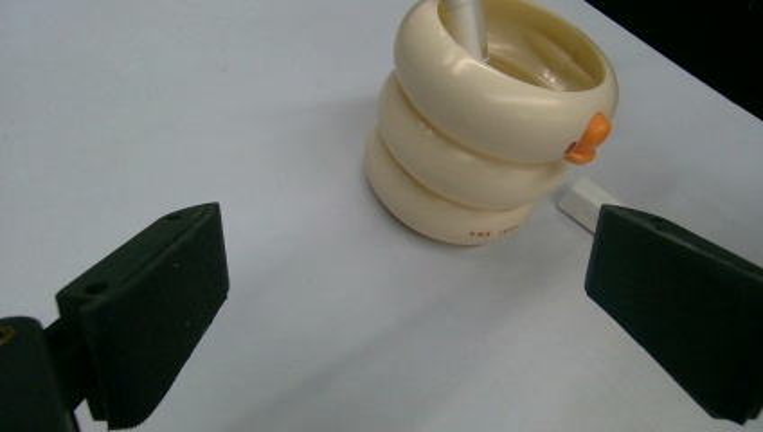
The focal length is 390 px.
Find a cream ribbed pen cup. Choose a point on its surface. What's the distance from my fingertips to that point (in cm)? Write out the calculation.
Where the fingertips would meet: at (416, 223), depth ≈ 11.2 cm
Cream ribbed pen cup: at (486, 126), depth ≈ 15.0 cm
Forward = object depth - fingertip depth = 15.0 - 11.2 = 3.8 cm
Right of the fingertips ≈ 3.0 cm
Down from the fingertips ≈ -3.6 cm
Distance = √(forward² + right² + down²) = √(3.8² + 3.0² + (-3.6)²) = 6.0 cm
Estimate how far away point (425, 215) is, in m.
0.198
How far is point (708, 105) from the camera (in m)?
0.404
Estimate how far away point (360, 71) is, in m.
0.296
